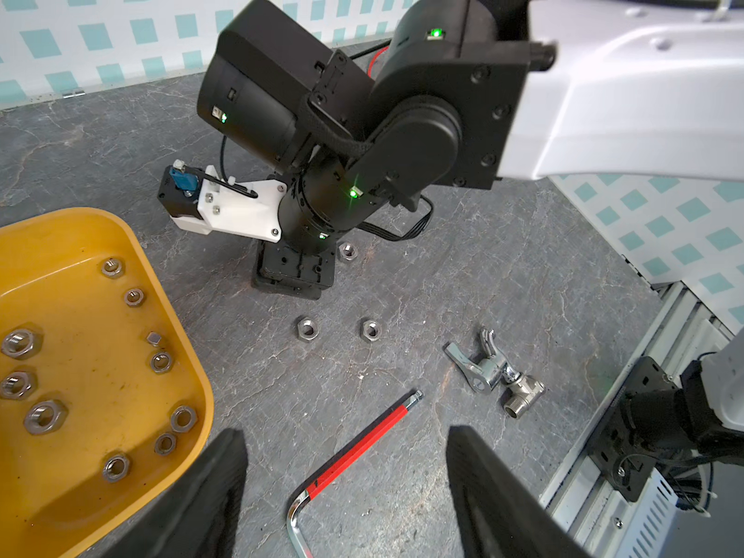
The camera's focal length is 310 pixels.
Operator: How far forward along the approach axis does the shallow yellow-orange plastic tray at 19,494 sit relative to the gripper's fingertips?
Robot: about 8.3 centimeters
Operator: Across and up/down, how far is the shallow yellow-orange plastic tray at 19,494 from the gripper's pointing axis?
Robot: 25.5 centimeters left; 17.1 centimeters down
